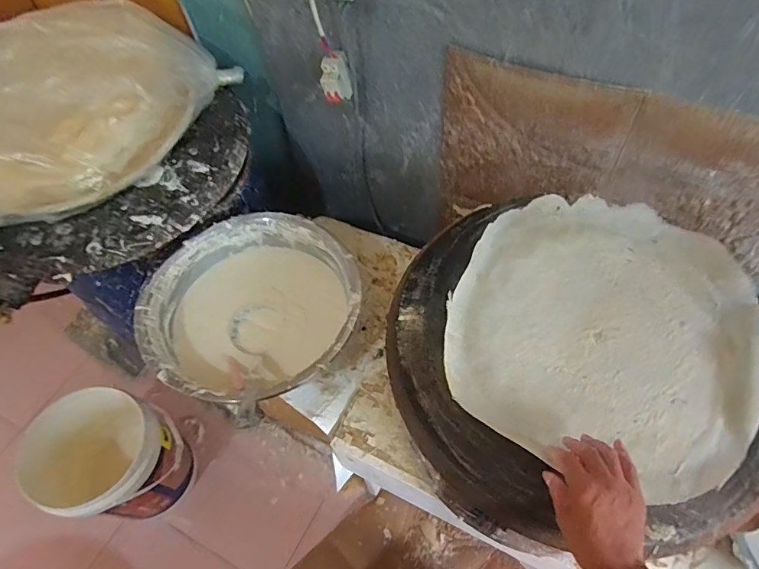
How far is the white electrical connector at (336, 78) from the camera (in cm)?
93.7
